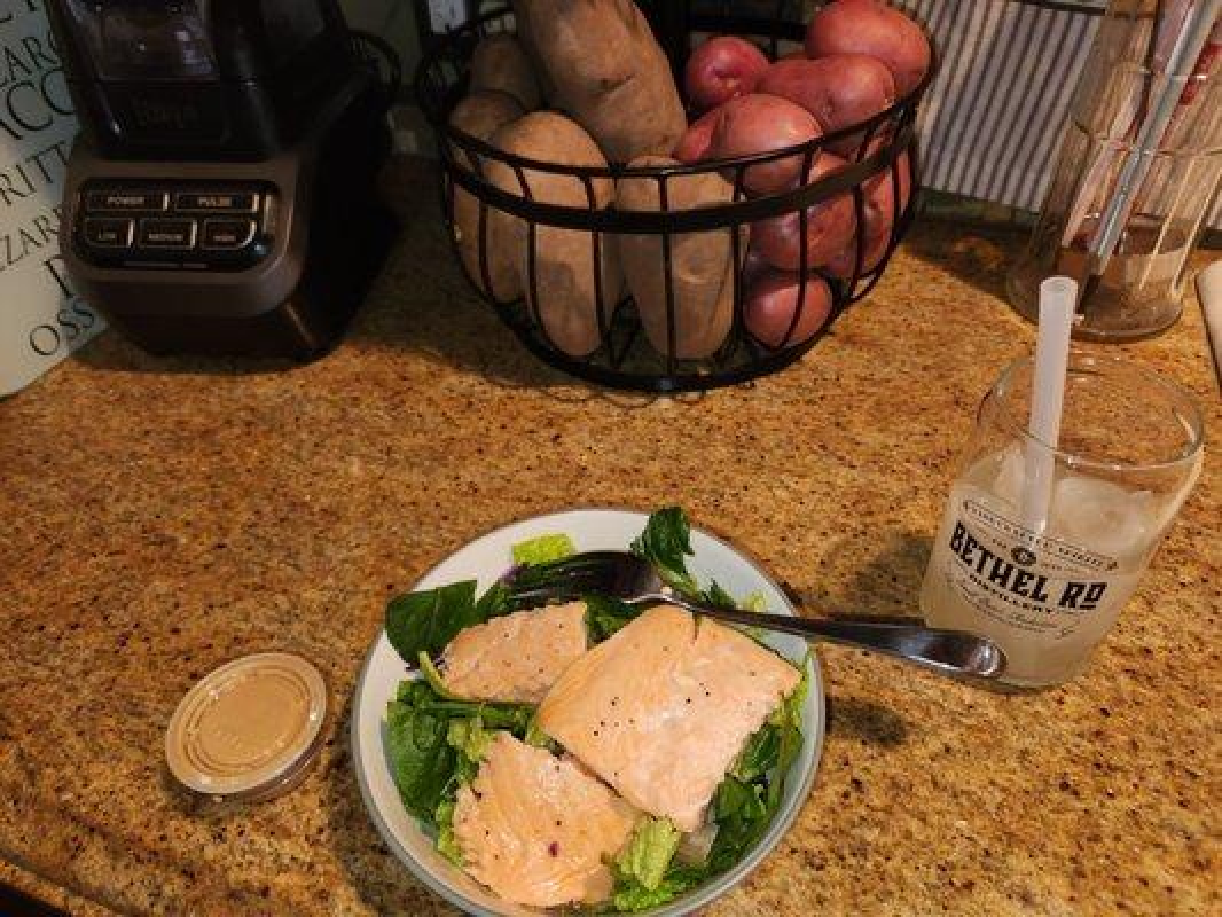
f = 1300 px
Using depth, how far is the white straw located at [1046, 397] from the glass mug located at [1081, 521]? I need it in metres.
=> 0.06 m.
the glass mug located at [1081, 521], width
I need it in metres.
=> 0.08 m.
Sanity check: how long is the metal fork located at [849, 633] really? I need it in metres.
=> 0.20 m.
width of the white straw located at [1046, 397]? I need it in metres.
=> 0.01 m.
